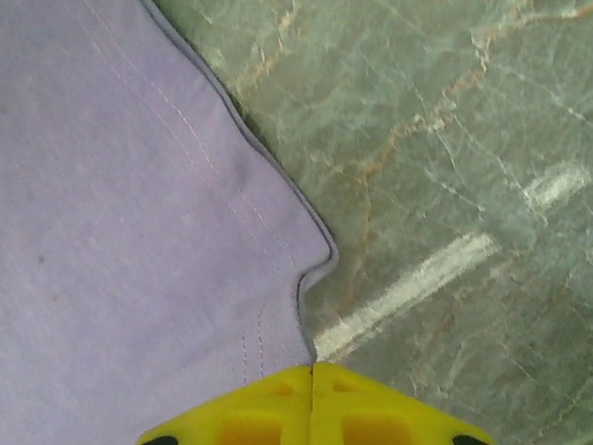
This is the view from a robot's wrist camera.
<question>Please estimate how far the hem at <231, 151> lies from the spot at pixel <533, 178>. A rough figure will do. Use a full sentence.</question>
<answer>The spot at pixel <533, 178> lies at a distance from the hem at <231, 151> of about 10 centimeters.</answer>
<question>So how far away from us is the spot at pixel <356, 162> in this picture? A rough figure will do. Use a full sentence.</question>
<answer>The estimated depth of the spot at pixel <356, 162> from the camera is 14 centimeters.</answer>
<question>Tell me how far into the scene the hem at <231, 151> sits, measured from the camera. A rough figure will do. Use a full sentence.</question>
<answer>The hem at <231, 151> lies at roughly 15 centimeters from the camera.</answer>
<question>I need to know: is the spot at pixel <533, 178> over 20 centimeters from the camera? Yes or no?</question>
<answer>no</answer>
